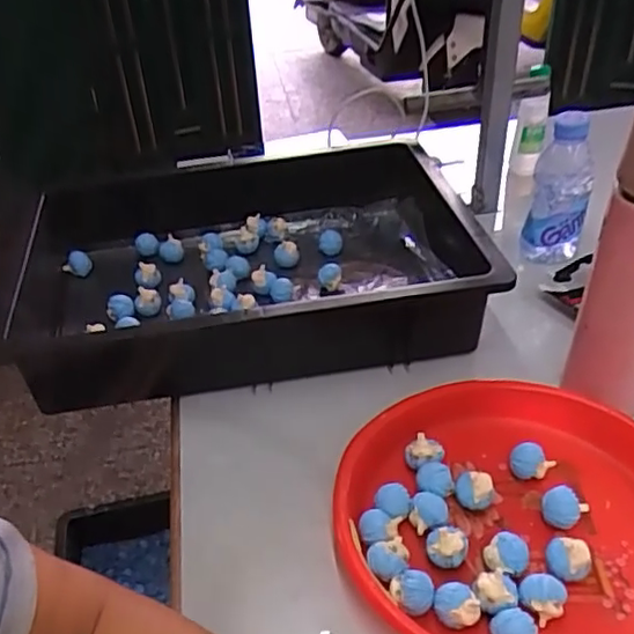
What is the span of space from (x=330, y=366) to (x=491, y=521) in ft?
0.656

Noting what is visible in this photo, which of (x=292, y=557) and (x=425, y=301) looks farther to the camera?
(x=425, y=301)

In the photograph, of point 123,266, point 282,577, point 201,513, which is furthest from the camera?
point 123,266

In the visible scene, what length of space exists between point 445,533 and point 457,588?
0.123ft

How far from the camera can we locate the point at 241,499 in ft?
1.737

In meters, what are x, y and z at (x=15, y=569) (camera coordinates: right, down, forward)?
(-0.156, 0.131, 0.333)

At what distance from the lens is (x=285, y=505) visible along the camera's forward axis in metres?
0.522

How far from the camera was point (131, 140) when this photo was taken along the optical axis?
6.625 ft

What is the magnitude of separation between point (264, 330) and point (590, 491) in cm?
27.9

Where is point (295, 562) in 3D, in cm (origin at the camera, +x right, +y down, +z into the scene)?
(-1.6, 17.7, 47.8)

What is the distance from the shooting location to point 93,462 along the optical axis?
1490 mm

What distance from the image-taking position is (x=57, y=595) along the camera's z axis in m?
0.368

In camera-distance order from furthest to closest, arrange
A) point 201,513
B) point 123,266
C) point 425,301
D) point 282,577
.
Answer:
point 123,266 → point 425,301 → point 201,513 → point 282,577

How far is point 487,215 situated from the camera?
33.69 inches

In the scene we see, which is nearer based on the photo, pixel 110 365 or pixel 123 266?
pixel 110 365

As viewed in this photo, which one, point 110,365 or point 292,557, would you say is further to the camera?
point 110,365

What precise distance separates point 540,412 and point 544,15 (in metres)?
2.379

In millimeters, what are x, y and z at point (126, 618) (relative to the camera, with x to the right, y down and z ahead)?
(-109, 173, 371)

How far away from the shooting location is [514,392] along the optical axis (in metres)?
0.572

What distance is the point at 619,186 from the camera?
478 mm

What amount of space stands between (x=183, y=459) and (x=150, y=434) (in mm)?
1046

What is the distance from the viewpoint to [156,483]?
1448 mm

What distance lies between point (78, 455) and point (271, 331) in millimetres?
1095
